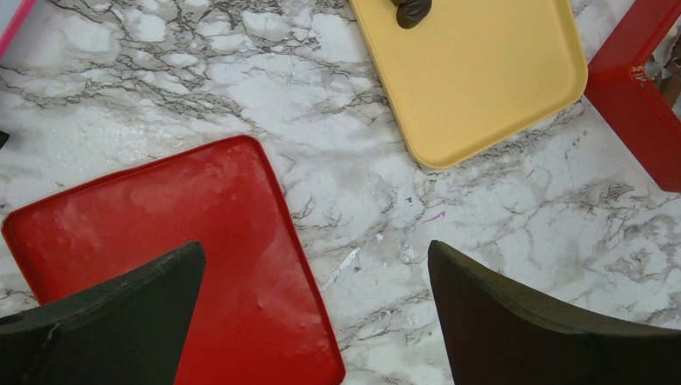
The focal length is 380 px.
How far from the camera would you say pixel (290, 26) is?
0.324 m
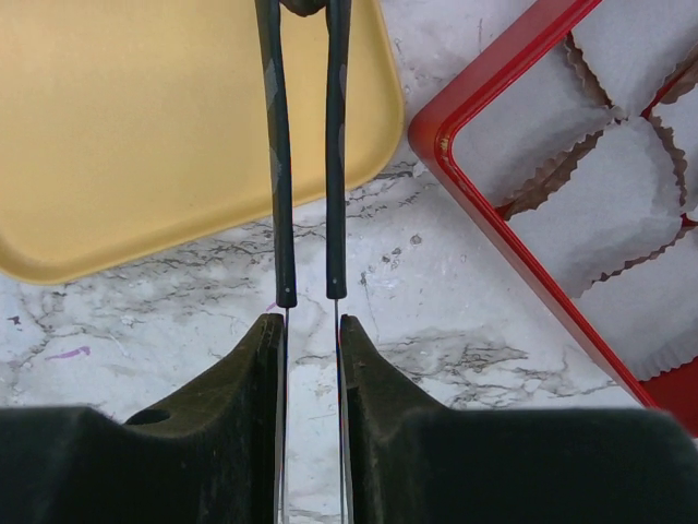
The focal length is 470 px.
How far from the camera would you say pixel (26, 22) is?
0.205 m
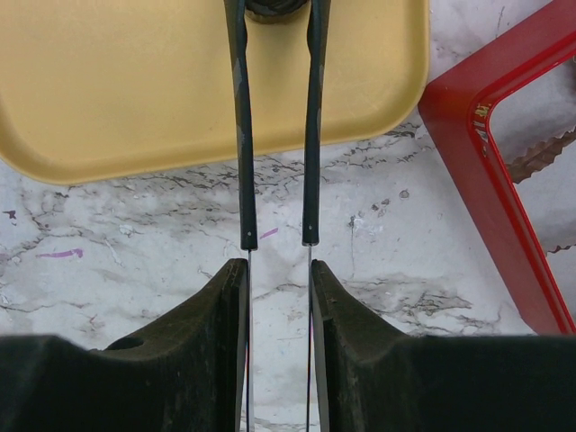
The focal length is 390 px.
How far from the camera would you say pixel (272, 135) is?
0.211 m
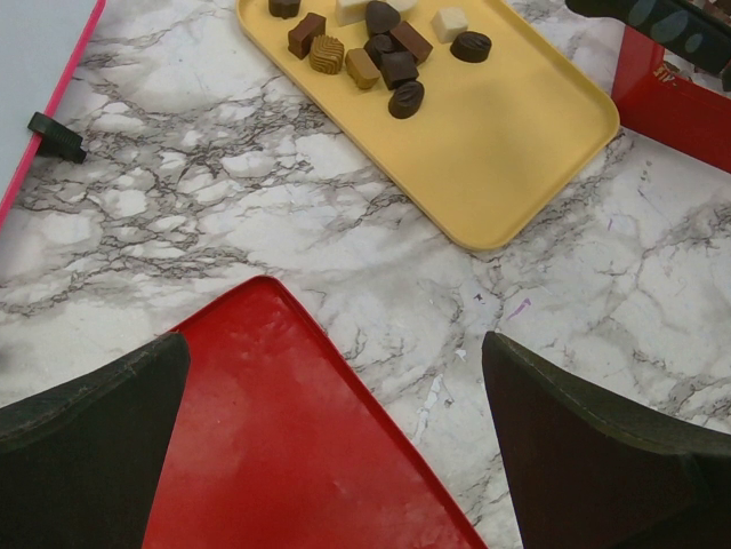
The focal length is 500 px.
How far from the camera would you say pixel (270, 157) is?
0.385 m
